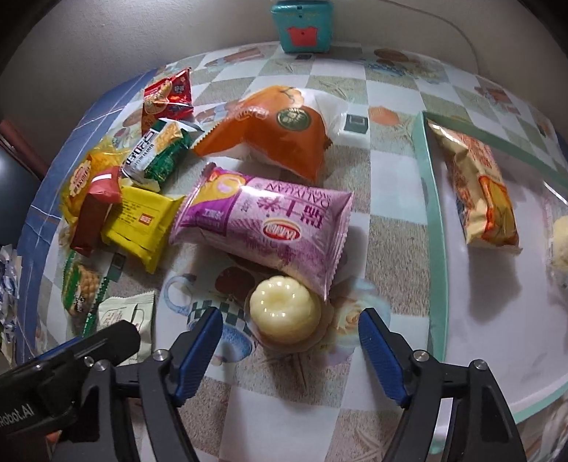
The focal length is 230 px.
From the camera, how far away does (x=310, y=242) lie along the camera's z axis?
10.7 cm

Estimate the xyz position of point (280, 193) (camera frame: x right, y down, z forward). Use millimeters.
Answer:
(-2, -20, 118)

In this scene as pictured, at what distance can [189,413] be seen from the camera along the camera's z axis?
10.4 cm

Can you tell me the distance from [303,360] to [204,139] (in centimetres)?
15.9

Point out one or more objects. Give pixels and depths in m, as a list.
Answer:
- table [358, 424]: 0.091 m
- jelly cup [284, 316]: 0.094 m
- bread packet [262, 226]: 0.110 m

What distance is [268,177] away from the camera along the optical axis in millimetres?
167

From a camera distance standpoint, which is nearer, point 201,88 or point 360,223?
point 360,223

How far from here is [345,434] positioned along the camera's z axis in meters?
0.089

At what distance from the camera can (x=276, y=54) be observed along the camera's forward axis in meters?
0.268

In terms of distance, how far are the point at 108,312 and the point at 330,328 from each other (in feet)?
0.545

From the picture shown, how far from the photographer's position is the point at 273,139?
0.425 ft

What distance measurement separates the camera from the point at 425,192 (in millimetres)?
136

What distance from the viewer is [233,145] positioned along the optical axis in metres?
0.146

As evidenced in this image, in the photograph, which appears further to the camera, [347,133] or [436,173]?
[347,133]

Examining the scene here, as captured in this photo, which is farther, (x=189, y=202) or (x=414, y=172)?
(x=414, y=172)

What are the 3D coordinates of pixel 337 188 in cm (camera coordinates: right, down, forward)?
(3.7, -3.0, 15.5)

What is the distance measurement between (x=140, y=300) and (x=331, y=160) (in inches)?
7.00

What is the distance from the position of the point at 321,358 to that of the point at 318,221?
77mm
